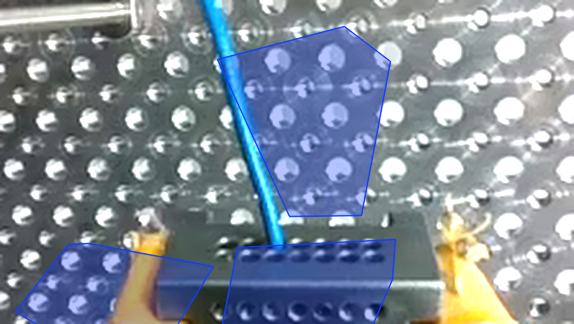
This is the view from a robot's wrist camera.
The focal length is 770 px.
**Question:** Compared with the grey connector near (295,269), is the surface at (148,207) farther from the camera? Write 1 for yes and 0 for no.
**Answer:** 1

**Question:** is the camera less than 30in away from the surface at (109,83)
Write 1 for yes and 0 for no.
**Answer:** 1

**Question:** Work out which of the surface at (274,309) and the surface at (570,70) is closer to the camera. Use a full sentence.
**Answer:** Depth-wise, of the surface at (274,309) and the surface at (570,70), the nearer is the surface at (274,309).

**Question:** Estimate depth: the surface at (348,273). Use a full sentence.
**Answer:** Seen from the camera, the surface at (348,273) lies at a depth of 4.6in.

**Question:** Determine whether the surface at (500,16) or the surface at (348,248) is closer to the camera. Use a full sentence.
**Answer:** Of the surface at (500,16) and the surface at (348,248), nearest the camera position is the surface at (348,248).

